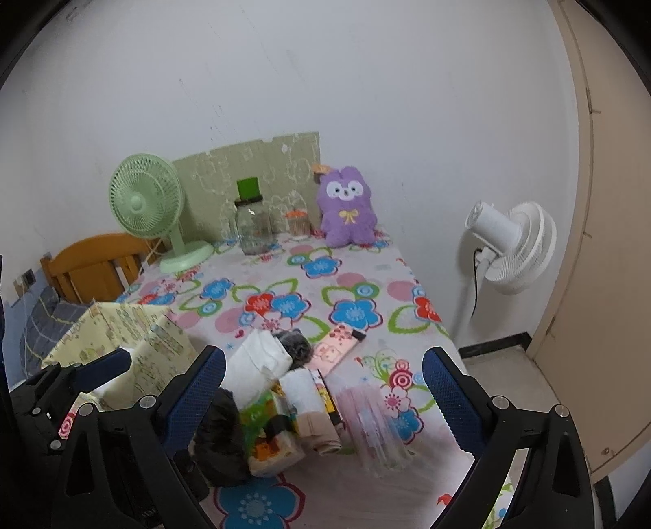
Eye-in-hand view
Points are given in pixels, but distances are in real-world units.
distance from the spot at <354, 380> to the spot at <440, 262> is roughly 657 mm
Of the spot at <287, 287> and the spot at <378, 130>, the one nearer the lens is the spot at <287, 287>.
Seen from the camera, of the spot at <403, 349> and the spot at <238, 242> the further one is the spot at <238, 242>.
Of the two, the spot at <354, 380> and the spot at <284, 411>, the one nearest the camera is the spot at <284, 411>.
Straight-line distance, the spot at <403, 349> to the spot at <378, 130>: 573 mm.
The spot at <440, 262> has a depth from the camera of 789 mm.
